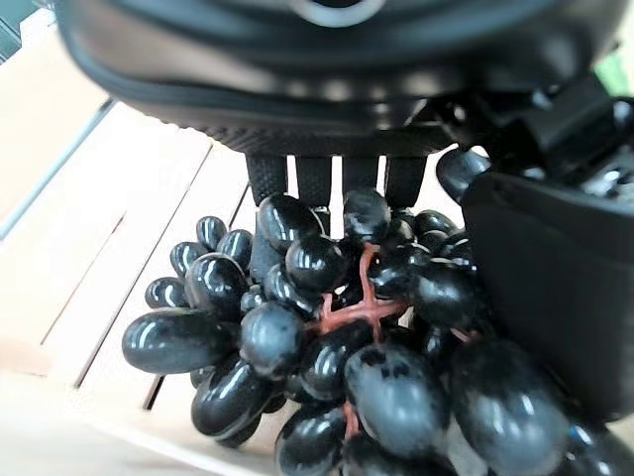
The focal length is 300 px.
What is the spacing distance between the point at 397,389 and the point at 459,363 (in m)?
0.015

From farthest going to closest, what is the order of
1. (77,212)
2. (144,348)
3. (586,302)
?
(77,212) → (144,348) → (586,302)

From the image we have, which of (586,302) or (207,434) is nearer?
(586,302)

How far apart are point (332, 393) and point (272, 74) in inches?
2.94

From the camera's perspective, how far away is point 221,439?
8.7cm

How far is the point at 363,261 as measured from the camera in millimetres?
97

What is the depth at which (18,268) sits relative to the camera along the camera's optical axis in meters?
0.216

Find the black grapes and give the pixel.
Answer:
(337,338)

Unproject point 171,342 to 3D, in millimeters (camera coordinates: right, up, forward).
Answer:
(-43, -25, 81)

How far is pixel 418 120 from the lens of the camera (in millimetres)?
64

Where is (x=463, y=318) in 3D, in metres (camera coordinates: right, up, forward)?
(0.033, -0.017, 0.074)

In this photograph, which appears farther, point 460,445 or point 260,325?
point 260,325

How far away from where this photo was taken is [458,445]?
6.4 cm

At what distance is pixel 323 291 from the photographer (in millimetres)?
90

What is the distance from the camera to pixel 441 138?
0.072 meters

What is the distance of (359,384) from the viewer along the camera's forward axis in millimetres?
72

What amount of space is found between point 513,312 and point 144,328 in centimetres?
9.1

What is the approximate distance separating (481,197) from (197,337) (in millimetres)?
82
